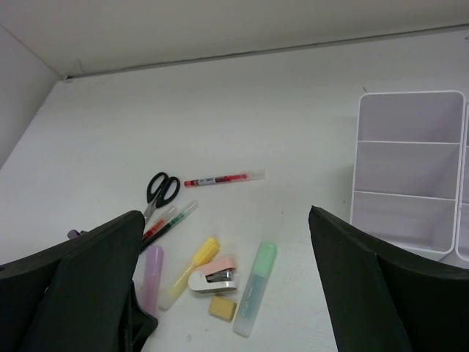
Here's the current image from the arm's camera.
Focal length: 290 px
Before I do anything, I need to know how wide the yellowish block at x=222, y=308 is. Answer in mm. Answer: About 34 millimetres
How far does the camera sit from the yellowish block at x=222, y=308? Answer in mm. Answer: About 374 millimetres
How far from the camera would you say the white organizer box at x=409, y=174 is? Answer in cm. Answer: About 33.2 centimetres
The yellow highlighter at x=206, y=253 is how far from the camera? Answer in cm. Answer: About 41.0 centimetres
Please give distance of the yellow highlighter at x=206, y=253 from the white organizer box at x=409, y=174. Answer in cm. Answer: About 27.8 centimetres
